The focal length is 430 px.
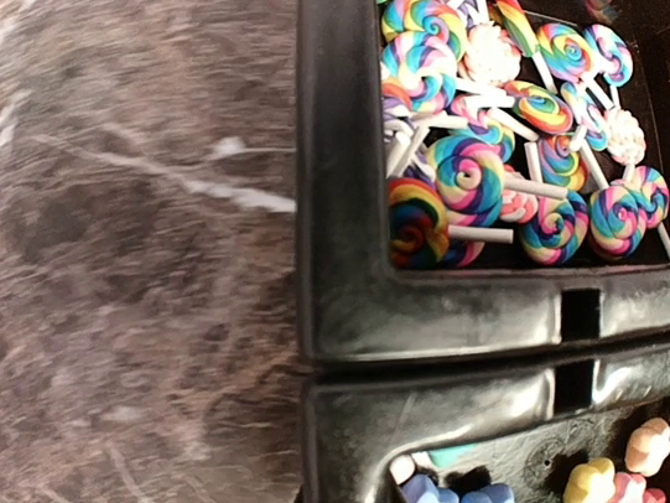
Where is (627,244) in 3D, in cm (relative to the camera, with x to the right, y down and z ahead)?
(10.0, -0.3, 12.2)

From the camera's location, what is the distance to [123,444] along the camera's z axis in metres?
0.130

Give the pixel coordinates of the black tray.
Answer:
[450,317]

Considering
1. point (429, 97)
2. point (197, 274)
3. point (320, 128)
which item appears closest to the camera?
point (320, 128)

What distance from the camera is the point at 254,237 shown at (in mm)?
136

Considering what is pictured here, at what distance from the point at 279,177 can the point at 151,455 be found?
0.108m

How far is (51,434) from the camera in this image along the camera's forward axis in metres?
0.128

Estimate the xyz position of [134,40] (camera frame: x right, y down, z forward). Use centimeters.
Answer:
(-7.5, -7.9, 13.3)

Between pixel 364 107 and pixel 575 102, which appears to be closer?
pixel 364 107

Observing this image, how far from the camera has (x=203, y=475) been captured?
132mm

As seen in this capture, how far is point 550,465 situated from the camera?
128 mm

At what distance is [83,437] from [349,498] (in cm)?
12.2

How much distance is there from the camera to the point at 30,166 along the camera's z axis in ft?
0.425

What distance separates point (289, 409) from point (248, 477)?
0.101 ft

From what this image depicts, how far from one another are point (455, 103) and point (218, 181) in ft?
0.258

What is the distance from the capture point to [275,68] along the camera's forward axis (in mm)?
137

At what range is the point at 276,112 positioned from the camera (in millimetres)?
137

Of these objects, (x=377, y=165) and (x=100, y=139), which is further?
(x=100, y=139)
